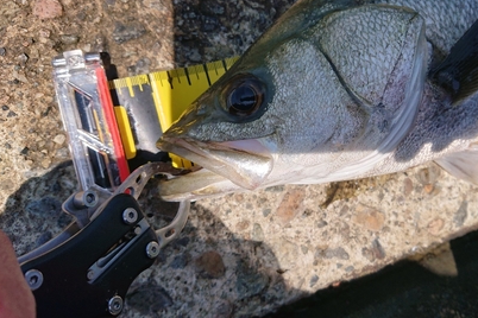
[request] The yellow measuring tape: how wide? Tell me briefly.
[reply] About 0.062 metres.
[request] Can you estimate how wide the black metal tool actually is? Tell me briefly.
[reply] It's about 0.052 metres across.
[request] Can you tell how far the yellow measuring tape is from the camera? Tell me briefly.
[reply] Approximately 0.351 metres.
